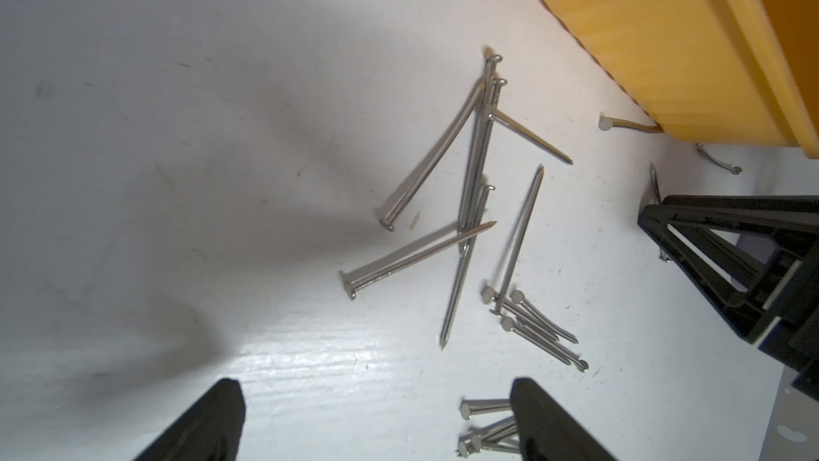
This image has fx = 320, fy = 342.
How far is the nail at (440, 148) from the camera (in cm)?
13.5
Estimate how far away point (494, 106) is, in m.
0.139
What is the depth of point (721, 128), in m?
0.174
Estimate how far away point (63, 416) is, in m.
0.089
